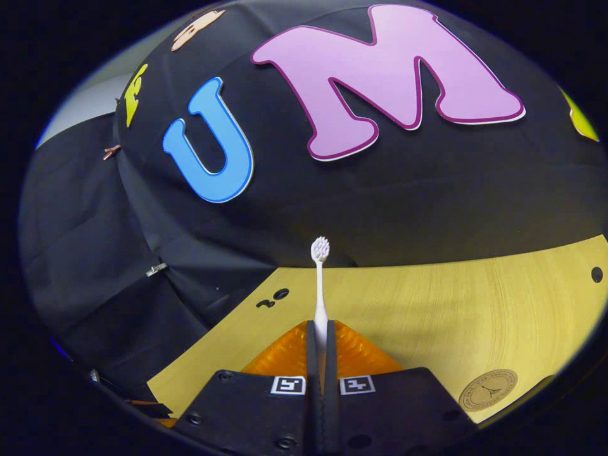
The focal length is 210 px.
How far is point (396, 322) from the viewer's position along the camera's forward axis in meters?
0.31

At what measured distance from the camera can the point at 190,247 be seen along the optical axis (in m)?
0.70

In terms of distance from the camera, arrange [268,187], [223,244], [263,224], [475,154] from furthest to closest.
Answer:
[223,244], [263,224], [268,187], [475,154]

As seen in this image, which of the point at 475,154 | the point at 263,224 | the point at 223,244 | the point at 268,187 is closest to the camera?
the point at 475,154

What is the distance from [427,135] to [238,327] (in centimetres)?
57.7

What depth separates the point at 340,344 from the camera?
0.318ft

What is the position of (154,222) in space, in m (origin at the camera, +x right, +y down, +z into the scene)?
(-0.607, -0.030, 0.667)

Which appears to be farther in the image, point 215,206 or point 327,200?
point 215,206

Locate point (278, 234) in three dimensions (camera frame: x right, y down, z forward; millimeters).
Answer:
(-64, 17, 521)

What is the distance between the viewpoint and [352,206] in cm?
37.1

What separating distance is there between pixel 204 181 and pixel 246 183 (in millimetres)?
138

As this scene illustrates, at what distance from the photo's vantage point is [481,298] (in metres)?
0.24

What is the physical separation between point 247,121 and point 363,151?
220 millimetres

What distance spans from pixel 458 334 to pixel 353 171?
354 mm

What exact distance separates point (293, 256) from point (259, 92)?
46.9 centimetres

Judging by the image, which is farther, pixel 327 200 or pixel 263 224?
pixel 263 224

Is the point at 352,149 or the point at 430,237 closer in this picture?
the point at 352,149

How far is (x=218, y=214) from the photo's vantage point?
1.753 ft

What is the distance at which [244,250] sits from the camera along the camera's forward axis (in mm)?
631

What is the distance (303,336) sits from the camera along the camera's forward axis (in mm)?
108

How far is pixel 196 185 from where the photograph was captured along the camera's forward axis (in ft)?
1.59

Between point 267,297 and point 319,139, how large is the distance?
45.1cm

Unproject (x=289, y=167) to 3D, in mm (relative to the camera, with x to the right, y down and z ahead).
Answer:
(-28, -128, 365)
